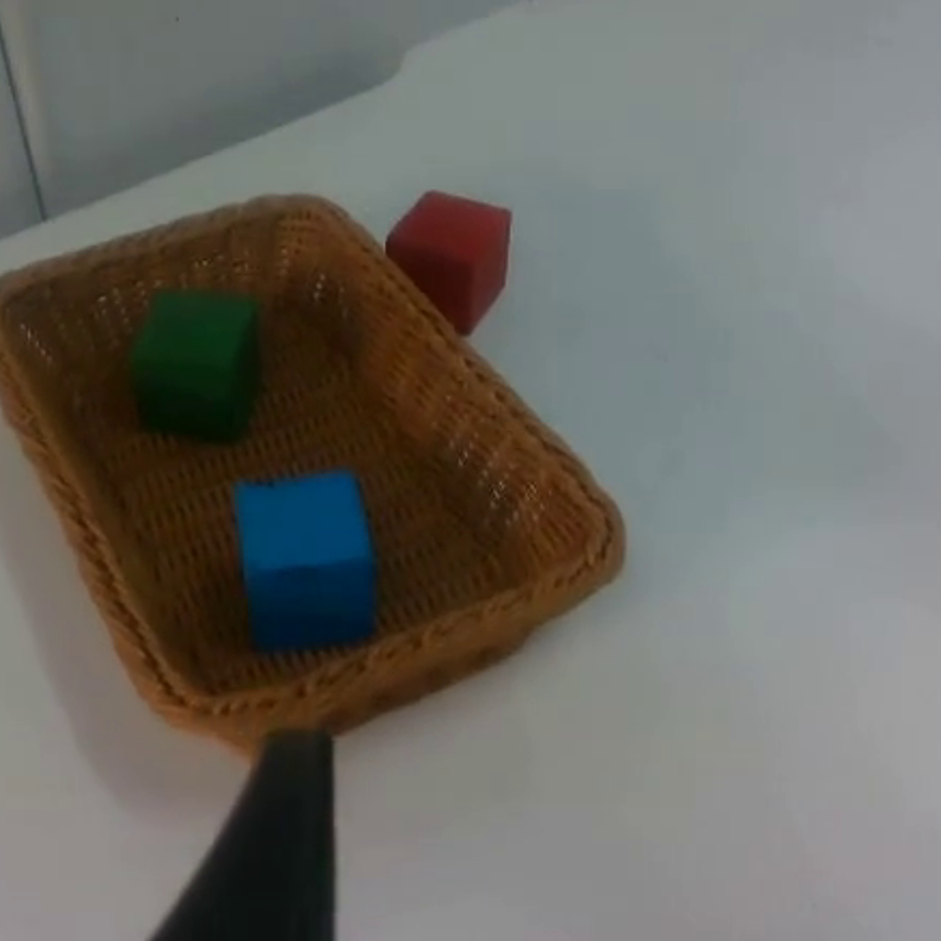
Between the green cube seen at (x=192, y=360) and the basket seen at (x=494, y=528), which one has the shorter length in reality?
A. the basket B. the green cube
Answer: B
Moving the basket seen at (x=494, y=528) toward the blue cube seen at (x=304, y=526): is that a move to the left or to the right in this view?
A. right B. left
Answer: B
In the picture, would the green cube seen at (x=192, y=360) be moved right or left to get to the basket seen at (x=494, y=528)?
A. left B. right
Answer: B
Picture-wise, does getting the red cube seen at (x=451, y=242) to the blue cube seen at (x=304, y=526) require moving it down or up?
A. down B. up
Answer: A
